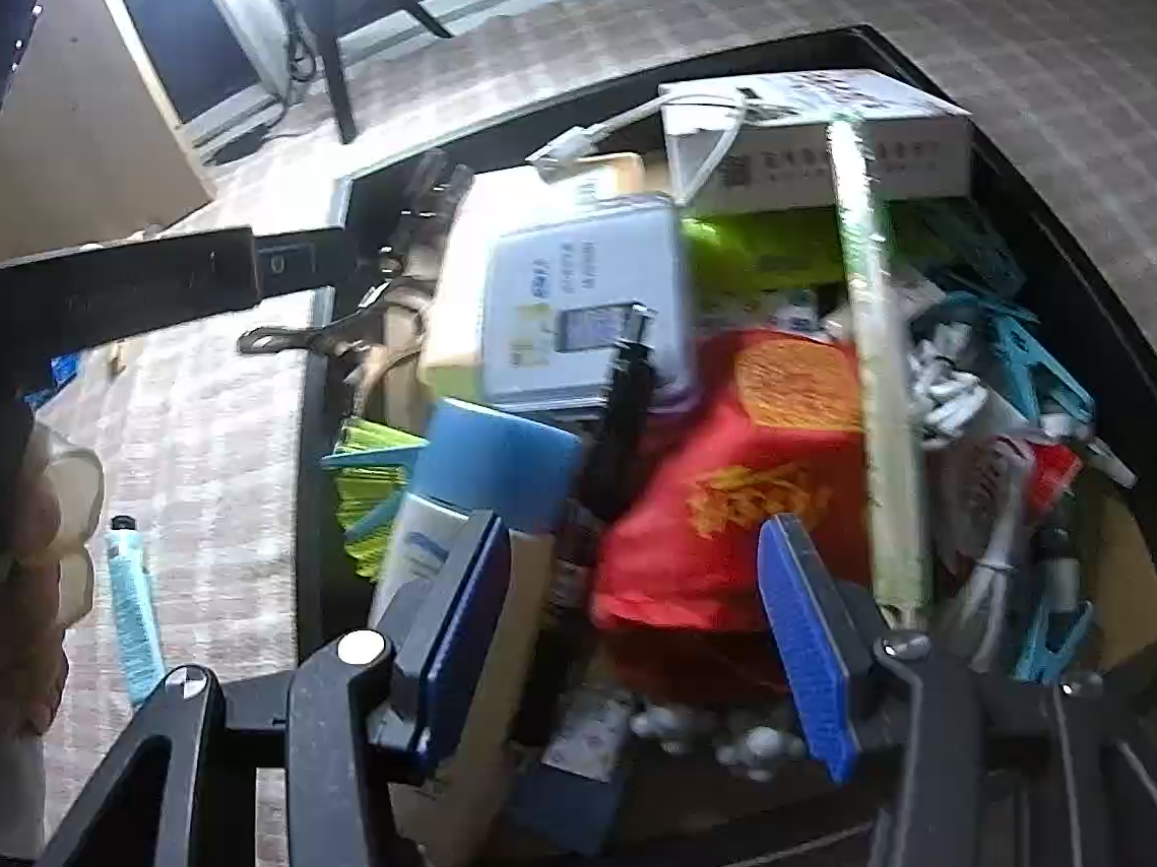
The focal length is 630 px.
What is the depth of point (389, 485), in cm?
19.7
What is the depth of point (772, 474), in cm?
15.9
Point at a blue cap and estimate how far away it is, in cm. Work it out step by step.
Position in the image: (504, 464)
Opposite edges: (428, 444), (569, 491)
Apparent size = √((569 - 428)² + (491 - 444)²) = 149 px
True size ≈ 4.1 cm
Distance from the camera = focal length · true size / apparent size = 630 · 4.1 / 149 = 17.3 cm
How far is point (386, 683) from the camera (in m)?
0.071
